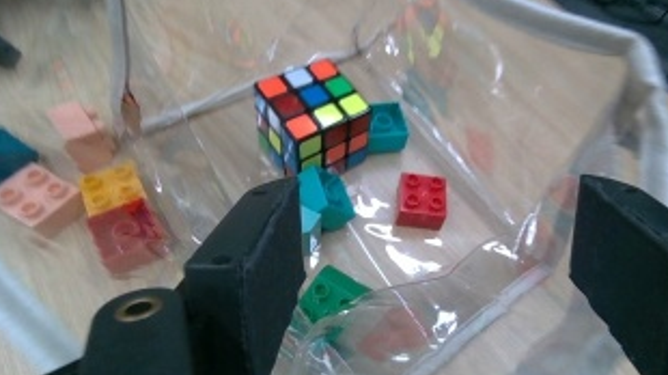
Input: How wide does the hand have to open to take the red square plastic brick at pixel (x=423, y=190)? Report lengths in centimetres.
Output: 3.4 cm.
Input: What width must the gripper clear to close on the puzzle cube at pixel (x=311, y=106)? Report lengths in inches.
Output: 2.9 in.
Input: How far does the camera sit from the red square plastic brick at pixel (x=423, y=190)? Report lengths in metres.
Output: 0.319 m.
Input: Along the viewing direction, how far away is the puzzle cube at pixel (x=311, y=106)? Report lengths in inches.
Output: 11.5 in.
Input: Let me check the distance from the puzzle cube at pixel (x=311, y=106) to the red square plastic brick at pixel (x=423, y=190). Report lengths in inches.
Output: 3.7 in.
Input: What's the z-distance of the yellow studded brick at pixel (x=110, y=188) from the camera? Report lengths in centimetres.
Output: 27.8 cm.
